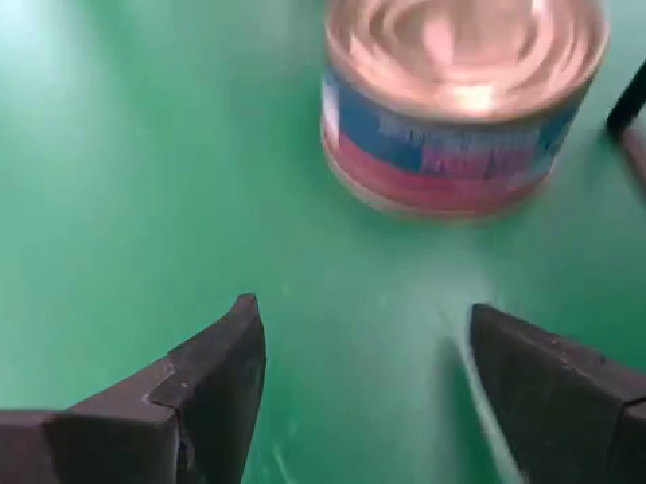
Estimate the distance that separates the point at x=250, y=287 and the point at x=469, y=378. (in millimetres)
Answer: 68 millimetres
Looking at this photo, is the point at x=469, y=378 or the point at x=150, y=221 farther from where the picture was taken?
Answer: The point at x=150, y=221
Estimate the camera's range to the point at x=354, y=61. (in millimetres)
Answer: 117 millimetres
Give the depth of the point at x=451, y=43 relative to the camera. (in millimetres)
Answer: 120 millimetres
How far back from the lens is the point at x=250, y=287? (in millimetres)
Answer: 135 millimetres
camera to the point at x=448, y=105 distance pls
(in millimetres)
Answer: 110 millimetres
Range to the point at x=232, y=451? (in millimetres)
Answer: 82 millimetres
How distant is the point at x=451, y=43 from the point at x=150, y=221? (in millimetres)
Answer: 110 millimetres
